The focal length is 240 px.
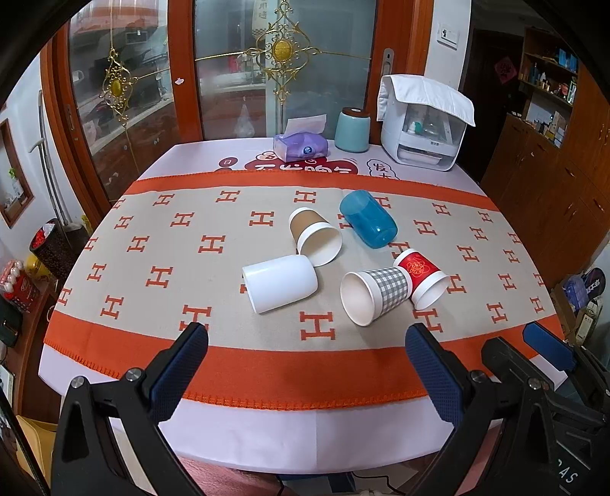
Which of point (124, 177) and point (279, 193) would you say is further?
point (124, 177)

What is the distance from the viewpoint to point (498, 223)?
0.509 meters

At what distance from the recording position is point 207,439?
199 mm

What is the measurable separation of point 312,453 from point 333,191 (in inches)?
19.72

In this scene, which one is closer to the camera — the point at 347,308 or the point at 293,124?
the point at 347,308

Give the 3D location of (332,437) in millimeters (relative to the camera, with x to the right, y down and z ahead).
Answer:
(33, 208, 214)

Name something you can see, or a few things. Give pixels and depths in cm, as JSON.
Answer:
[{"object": "white appliance", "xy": [423, 126], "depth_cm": 56.8}, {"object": "grey checked cup", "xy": [376, 296], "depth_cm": 27.1}, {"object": "white cup", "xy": [280, 283], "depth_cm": 29.5}, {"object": "purple tissue pack", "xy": [300, 145], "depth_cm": 59.2}, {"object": "blue plastic cup", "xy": [368, 218], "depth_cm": 39.4}, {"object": "brown paper cup", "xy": [315, 235], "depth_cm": 35.1}]

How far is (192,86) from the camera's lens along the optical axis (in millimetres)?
580

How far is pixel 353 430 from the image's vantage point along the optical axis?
0.220 metres

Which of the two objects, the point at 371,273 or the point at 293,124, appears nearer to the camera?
the point at 371,273

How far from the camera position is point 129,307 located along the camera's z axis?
30.1cm

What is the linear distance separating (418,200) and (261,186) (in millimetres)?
388

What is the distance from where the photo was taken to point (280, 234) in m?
0.423

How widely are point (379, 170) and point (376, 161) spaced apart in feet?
0.211

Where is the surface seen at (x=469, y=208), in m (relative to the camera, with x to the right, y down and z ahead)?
(0.476, -0.145, 0.539)

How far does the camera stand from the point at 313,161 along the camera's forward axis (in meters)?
0.626

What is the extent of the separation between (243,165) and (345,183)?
0.283 metres

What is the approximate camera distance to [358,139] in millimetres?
654
